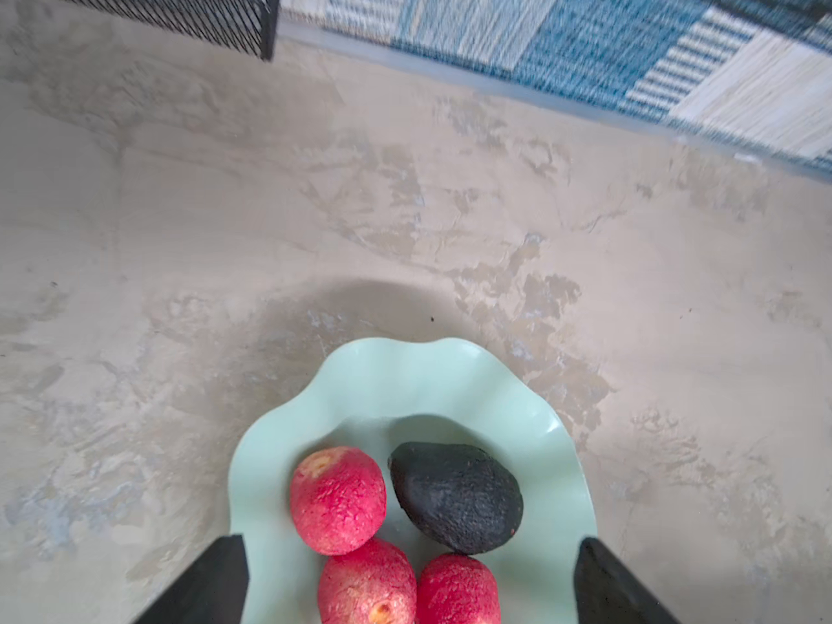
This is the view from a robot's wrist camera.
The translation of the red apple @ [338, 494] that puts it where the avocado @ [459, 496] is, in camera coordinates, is 6.9 centimetres right, 1.0 centimetres down and 2.2 centimetres forward.
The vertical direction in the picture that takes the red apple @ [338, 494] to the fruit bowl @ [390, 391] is up.
